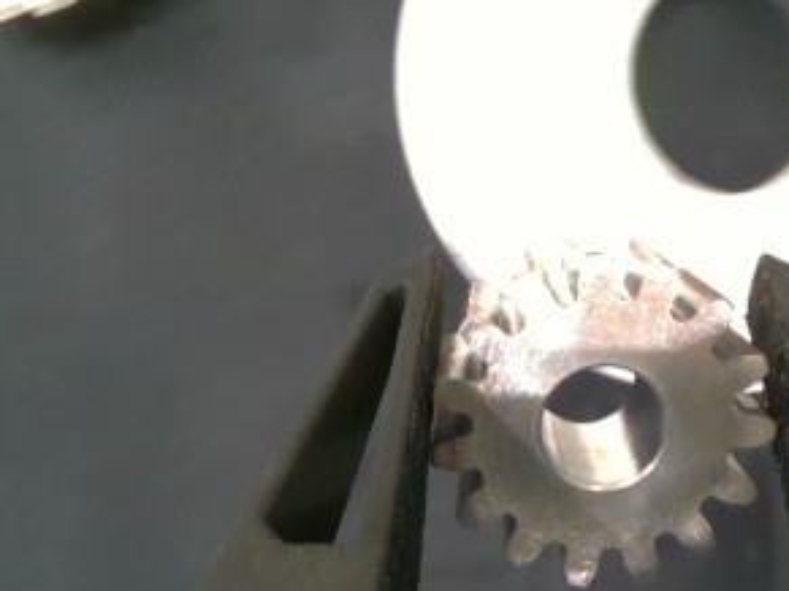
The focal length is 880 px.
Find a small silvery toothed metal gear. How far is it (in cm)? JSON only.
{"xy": [603, 478], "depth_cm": 11.3}
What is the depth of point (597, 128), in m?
0.19
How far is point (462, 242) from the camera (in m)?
0.19
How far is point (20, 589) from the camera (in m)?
0.19
